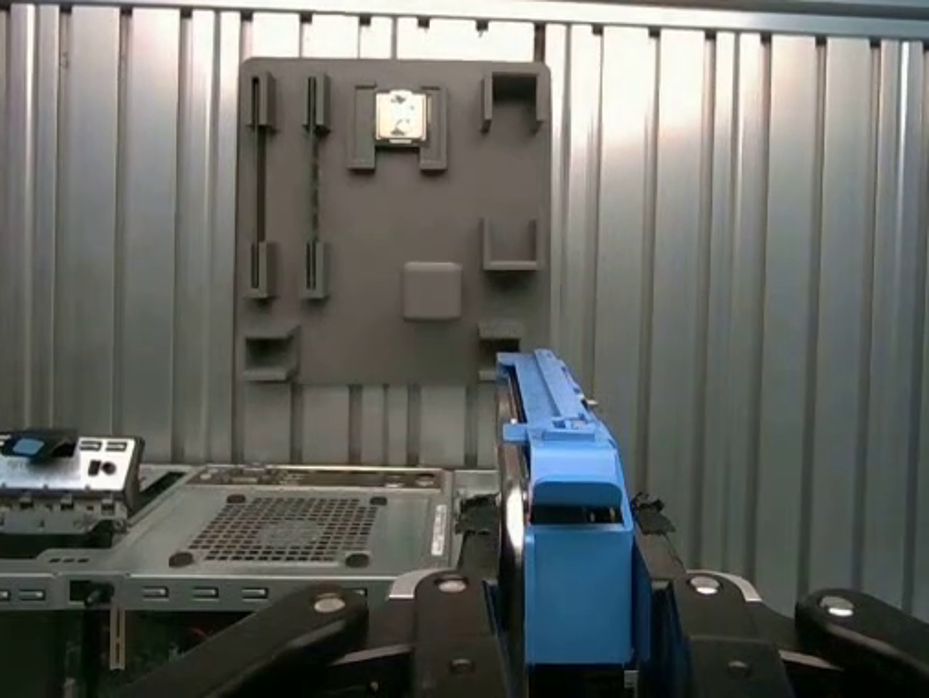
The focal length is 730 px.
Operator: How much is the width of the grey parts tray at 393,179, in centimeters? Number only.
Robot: 20.6
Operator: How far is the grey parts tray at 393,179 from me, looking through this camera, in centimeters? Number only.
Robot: 48.8
